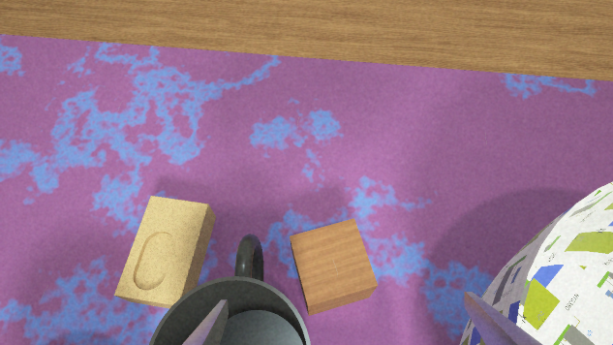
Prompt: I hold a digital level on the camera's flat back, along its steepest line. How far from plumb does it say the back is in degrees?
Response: 64

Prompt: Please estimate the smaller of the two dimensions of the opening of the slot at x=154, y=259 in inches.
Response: 0.9

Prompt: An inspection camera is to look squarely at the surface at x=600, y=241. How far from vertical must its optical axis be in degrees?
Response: 80

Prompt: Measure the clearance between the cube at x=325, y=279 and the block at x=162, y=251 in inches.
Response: 2.7

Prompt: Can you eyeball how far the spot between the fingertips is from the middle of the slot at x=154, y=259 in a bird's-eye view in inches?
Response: 5.4

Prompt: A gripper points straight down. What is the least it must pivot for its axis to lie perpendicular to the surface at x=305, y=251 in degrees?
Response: 0

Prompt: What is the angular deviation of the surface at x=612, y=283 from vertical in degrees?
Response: 90

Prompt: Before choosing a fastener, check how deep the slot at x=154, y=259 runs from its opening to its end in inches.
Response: 0.2

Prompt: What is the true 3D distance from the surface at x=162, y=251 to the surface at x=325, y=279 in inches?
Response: 4.9

